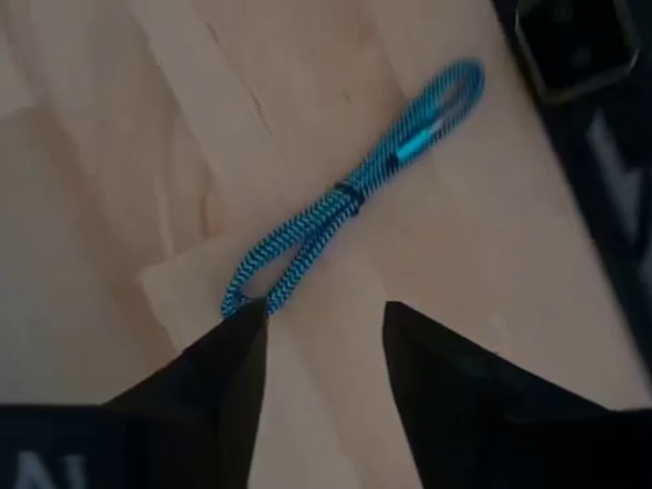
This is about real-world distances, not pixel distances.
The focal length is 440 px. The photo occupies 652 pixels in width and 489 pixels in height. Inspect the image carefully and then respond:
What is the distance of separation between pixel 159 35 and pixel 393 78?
0.347 ft

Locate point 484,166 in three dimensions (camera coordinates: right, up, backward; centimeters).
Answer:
(7.6, 3.8, -21.9)

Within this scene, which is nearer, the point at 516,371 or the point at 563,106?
the point at 516,371

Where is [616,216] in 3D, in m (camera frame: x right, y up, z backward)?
(0.148, 0.014, -0.236)

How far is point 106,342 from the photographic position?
180 millimetres

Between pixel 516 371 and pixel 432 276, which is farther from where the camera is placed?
pixel 432 276

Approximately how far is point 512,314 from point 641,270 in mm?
77

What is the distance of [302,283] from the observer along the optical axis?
0.199 meters

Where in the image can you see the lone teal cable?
(348,200)

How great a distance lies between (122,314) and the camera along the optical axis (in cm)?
18.2

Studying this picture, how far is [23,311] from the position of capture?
0.566ft

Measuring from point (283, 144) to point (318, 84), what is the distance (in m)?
0.032

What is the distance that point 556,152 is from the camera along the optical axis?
0.228 m

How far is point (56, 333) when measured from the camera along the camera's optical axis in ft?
0.576

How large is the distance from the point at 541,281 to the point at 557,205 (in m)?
0.039

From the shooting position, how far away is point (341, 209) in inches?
7.90

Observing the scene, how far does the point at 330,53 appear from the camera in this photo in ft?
0.659
